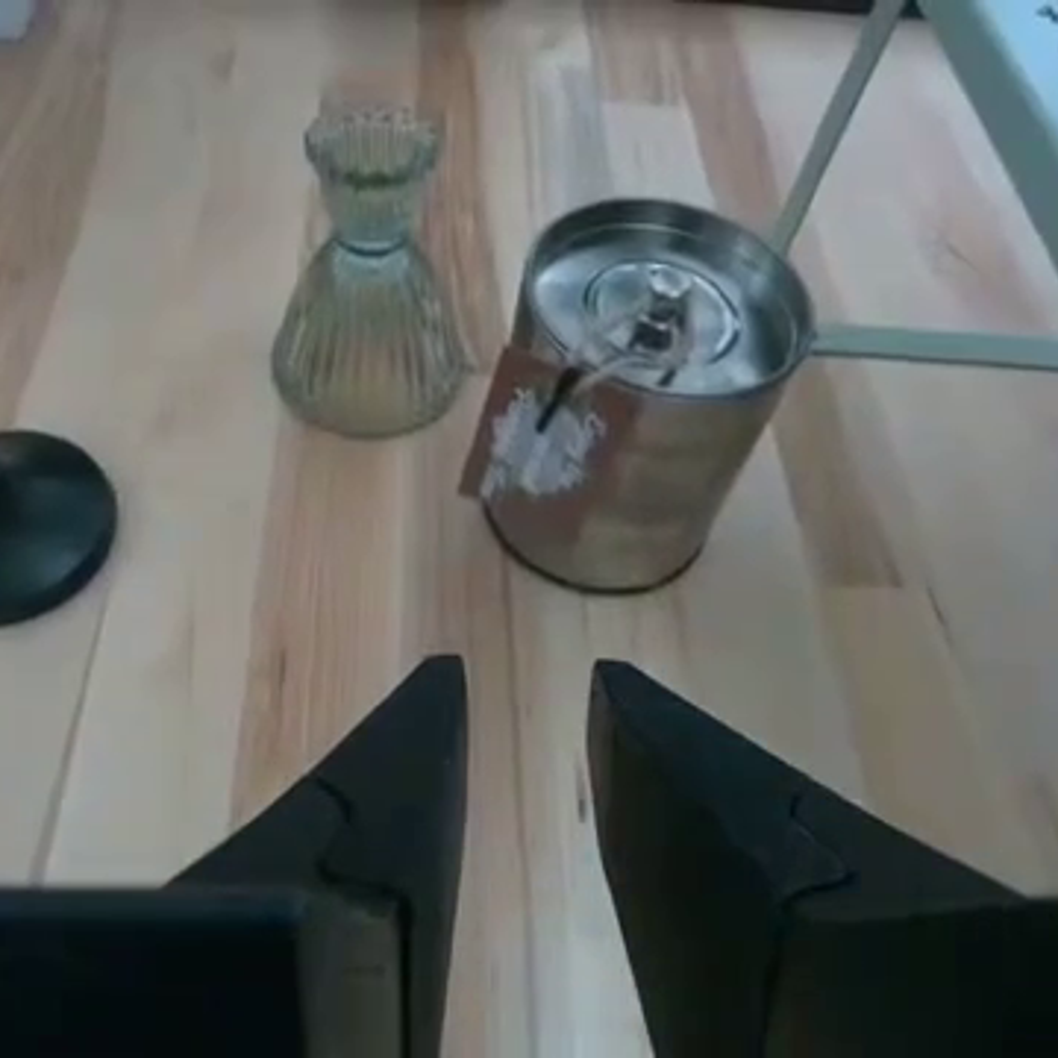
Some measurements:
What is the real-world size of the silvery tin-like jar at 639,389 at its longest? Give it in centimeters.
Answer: Roughly 11.4 cm
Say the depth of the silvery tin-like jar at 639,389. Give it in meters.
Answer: Roughly 0.225 m
